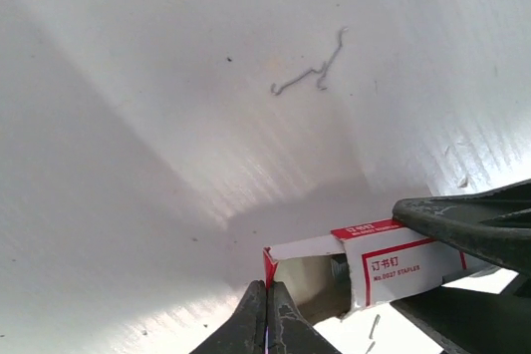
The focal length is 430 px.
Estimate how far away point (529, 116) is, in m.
0.188
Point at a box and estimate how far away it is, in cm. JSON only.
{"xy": [348, 270], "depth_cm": 15.3}
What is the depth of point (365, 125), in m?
0.157
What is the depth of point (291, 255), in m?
0.140
